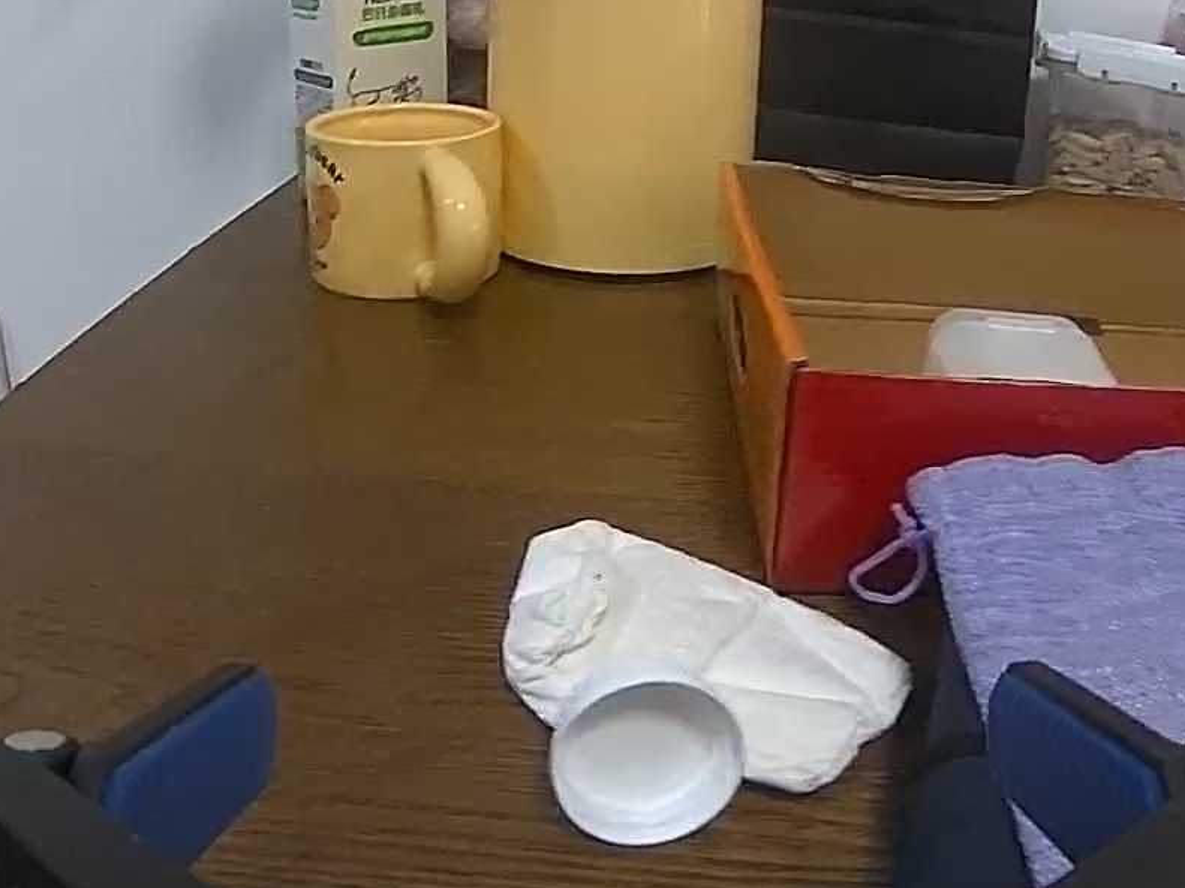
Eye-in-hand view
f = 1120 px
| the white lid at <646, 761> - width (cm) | 4.1 |
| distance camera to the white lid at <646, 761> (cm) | 22.8 |
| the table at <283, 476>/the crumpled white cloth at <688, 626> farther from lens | table |
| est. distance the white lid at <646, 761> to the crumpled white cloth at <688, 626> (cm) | 6.0 |
